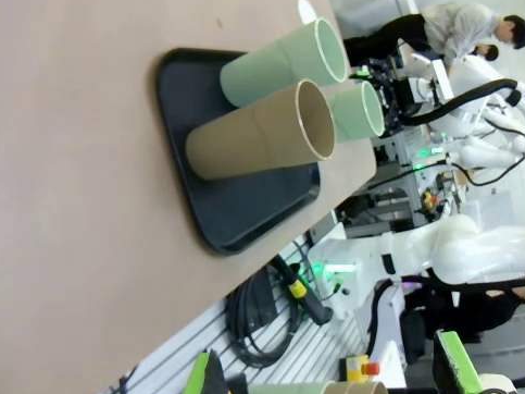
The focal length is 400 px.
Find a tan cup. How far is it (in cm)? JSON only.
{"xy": [285, 130], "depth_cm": 37.4}
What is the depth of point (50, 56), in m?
0.29
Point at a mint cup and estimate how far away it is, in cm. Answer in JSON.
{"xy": [310, 53], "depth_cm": 44.8}
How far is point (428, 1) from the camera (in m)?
4.21
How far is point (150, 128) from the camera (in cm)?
40.1
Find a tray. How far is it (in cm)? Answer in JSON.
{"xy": [235, 211], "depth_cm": 50.7}
